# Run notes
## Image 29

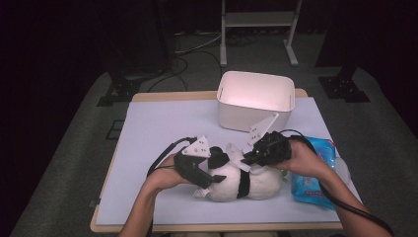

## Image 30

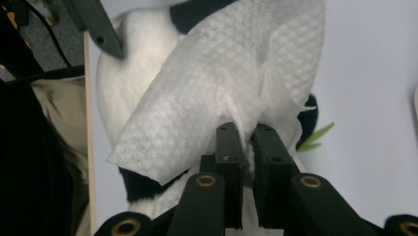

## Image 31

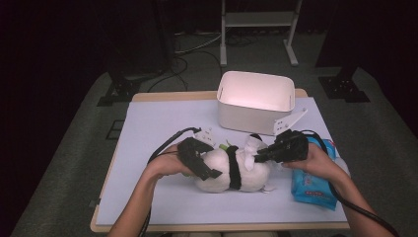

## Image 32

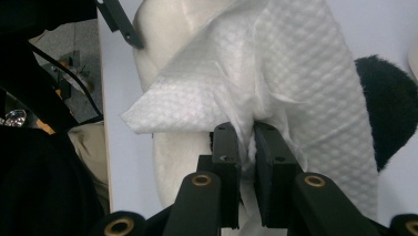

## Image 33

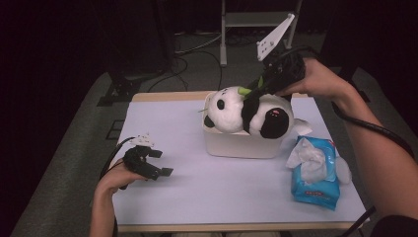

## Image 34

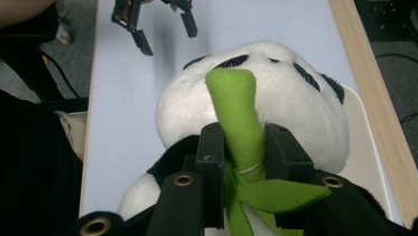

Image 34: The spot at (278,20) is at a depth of 20.5 in.
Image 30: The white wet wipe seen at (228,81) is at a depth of 4.4 in.
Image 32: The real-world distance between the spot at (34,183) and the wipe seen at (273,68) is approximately 14.0 in.
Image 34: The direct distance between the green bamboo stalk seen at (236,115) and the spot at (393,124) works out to 19.5 in.
